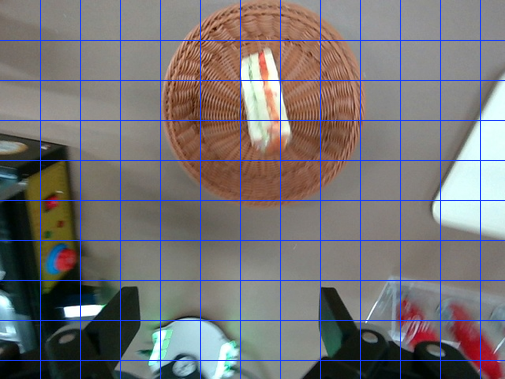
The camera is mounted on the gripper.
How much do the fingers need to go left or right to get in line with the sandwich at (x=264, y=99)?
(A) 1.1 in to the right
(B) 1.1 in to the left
(A) 1.1 in to the right
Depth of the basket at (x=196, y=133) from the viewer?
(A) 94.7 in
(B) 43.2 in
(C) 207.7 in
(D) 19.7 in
(D) 19.7 in
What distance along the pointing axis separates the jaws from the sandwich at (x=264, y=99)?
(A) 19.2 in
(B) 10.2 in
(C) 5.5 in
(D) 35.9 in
(B) 10.2 in
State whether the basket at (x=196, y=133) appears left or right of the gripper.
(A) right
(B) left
(B) left
